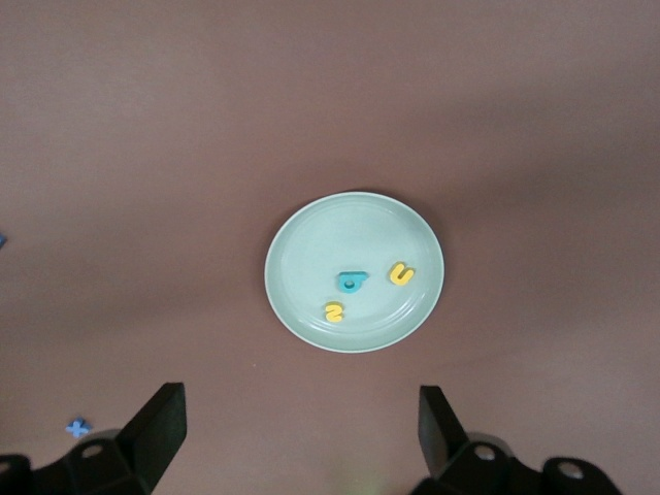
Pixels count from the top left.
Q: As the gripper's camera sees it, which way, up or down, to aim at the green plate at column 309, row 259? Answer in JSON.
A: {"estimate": "up"}
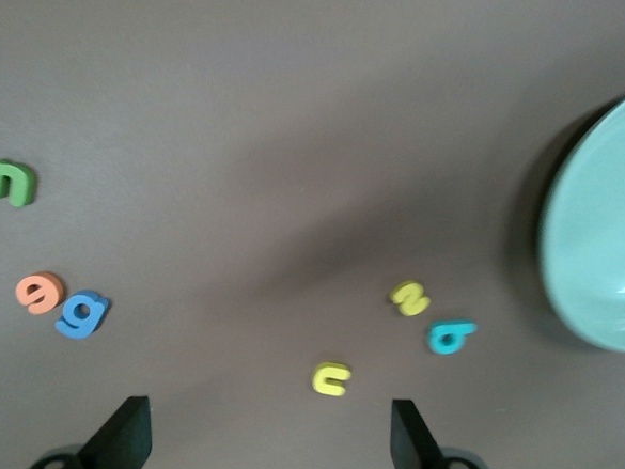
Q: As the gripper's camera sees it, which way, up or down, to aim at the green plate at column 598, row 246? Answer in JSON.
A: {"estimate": "up"}
